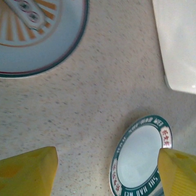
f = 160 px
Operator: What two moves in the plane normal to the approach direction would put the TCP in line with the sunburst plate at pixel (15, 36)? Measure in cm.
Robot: left 10.1cm / up 5.4cm
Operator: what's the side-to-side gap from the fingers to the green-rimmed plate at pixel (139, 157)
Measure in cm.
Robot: right 6.8cm
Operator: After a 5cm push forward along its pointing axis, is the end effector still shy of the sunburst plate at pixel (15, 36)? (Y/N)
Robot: Y
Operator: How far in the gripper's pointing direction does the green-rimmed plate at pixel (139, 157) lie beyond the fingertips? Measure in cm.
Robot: 17.1cm
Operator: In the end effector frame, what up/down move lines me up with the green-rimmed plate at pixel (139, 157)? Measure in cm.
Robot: down 18.8cm
